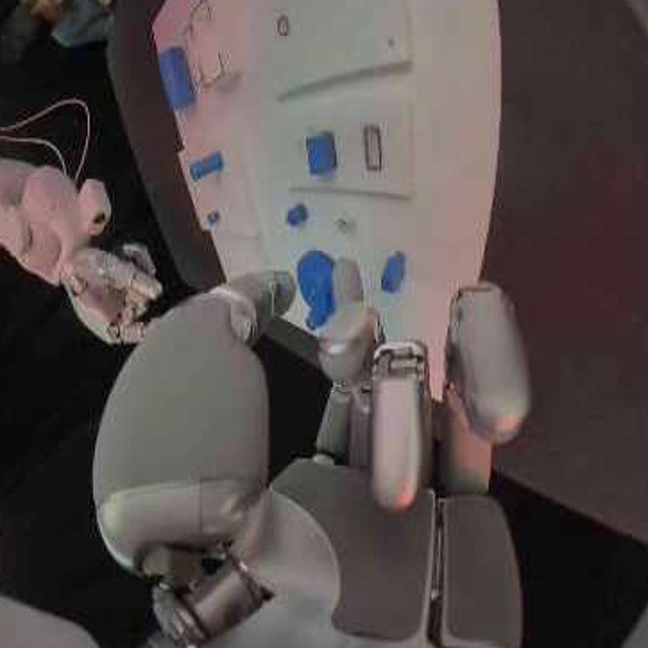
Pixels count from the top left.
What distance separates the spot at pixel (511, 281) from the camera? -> The picture puts the spot at pixel (511, 281) at a depth of 137 millimeters.
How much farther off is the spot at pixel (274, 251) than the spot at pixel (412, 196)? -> From the camera, the spot at pixel (274, 251) is more distant than the spot at pixel (412, 196) by 122 millimeters.
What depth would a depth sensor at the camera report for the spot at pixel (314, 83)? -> The camera sees the spot at pixel (314, 83) at a depth of 138 millimeters.
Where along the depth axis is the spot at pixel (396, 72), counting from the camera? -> The depth of the spot at pixel (396, 72) is 112 millimeters.
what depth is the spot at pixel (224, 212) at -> The camera is separated from the spot at pixel (224, 212) by 285 millimeters.
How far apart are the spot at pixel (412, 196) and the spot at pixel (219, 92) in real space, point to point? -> Straight-line distance, the spot at pixel (412, 196) to the spot at pixel (219, 92): 208 millimeters.
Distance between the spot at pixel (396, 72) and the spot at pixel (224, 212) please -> The estimated distance from the spot at pixel (224, 212) to the spot at pixel (396, 72) is 244 millimeters.
